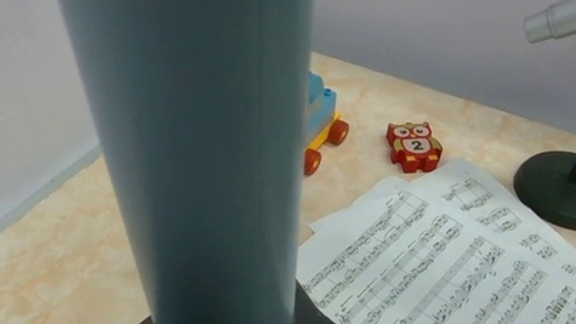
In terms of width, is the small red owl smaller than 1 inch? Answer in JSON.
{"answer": false}
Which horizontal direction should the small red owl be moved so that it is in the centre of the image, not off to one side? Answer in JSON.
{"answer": "left"}
